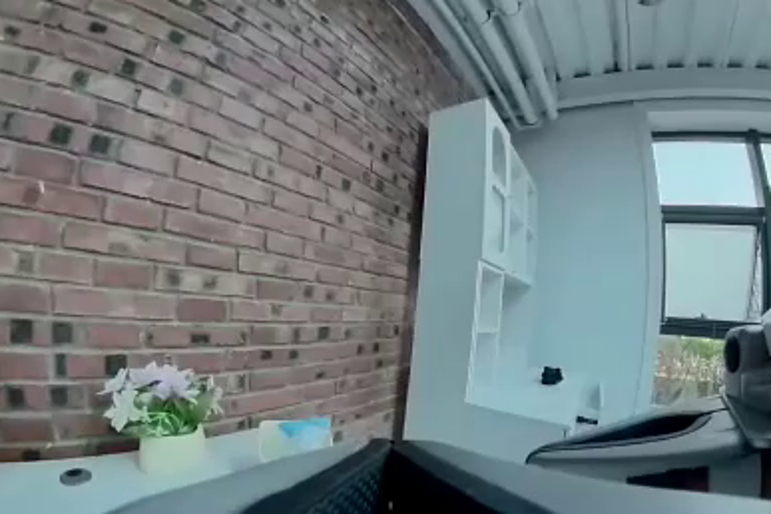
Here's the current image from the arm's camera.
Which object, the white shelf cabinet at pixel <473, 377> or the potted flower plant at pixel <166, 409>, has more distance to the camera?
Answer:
the white shelf cabinet
